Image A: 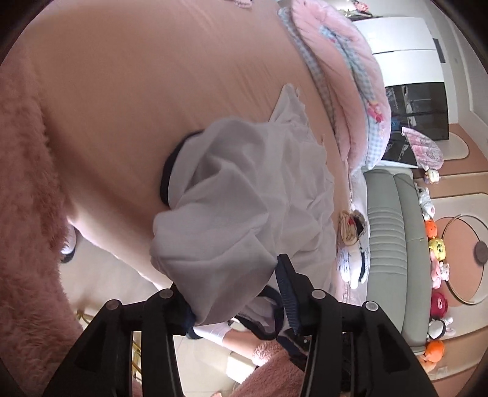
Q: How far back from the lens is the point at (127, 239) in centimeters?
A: About 9.7 cm.
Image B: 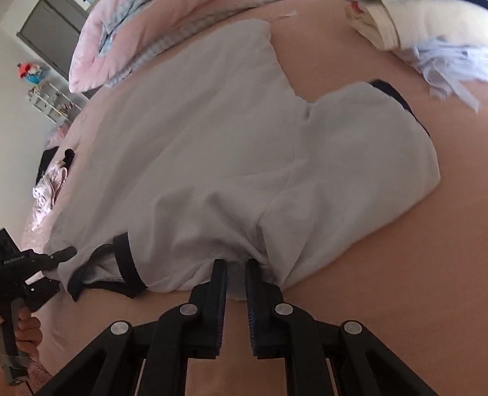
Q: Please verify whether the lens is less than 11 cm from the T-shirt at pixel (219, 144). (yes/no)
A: No.
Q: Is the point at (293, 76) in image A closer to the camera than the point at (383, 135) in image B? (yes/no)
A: No.
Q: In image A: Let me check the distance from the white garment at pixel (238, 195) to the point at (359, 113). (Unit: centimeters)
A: About 80.7 cm.
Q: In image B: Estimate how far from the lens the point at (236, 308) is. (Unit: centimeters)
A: About 11.7 cm.
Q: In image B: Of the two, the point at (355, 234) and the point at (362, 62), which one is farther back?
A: The point at (362, 62).
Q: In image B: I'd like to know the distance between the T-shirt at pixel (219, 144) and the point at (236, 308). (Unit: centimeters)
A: About 11.8 cm.
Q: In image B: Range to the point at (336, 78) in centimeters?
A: About 17.3 cm.
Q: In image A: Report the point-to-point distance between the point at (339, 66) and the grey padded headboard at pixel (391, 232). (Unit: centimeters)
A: About 108.6 cm.
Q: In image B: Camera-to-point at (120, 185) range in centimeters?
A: About 21.7 cm.
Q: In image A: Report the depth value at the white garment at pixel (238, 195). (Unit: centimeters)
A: About 12.2 cm.
